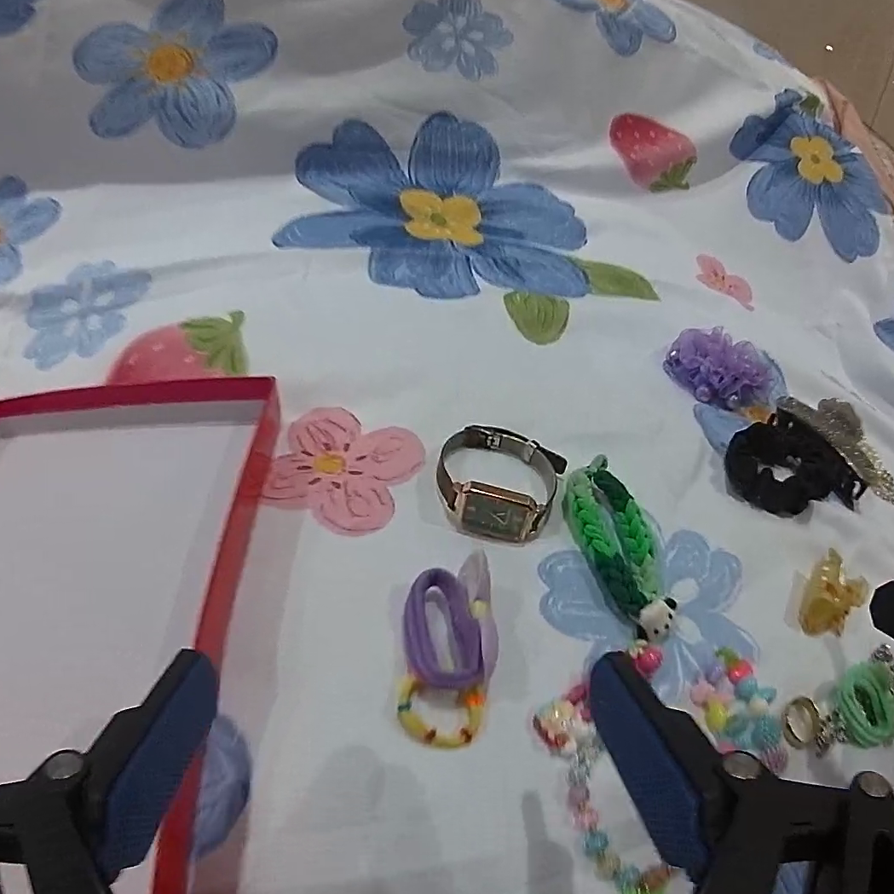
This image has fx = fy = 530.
The breadth of the watch is about 5.9cm.
The 3D distance between the watch seen at [486, 510] and the black scrunchie seen at [769, 445] comes to 18.8cm.
Measured from the camera, the watch is 22.8cm away.
